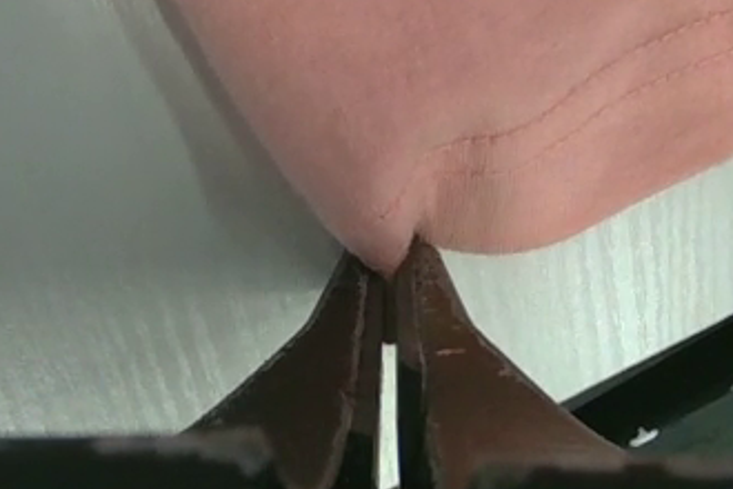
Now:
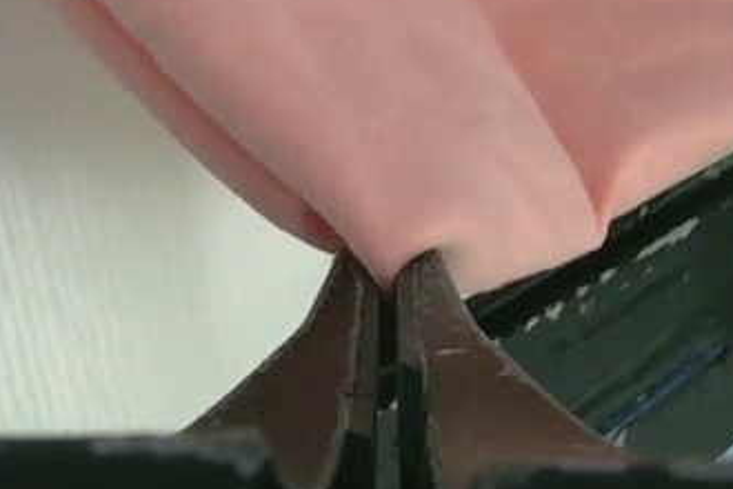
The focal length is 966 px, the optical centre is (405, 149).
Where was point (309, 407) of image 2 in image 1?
on the gripper
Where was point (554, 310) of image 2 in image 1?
out of view
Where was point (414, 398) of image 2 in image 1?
on the gripper
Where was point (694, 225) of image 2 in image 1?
out of view
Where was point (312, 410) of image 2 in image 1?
on the gripper
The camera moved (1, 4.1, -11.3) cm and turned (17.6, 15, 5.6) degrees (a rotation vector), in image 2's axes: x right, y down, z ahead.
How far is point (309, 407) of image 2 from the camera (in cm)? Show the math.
In image 1: it moves with the camera, so can't triangulate
Depth by eye ~ 8.4 cm
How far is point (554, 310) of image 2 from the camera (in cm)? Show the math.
In image 1: out of view, so can't triangulate
Depth by eye ~ 34.4 cm
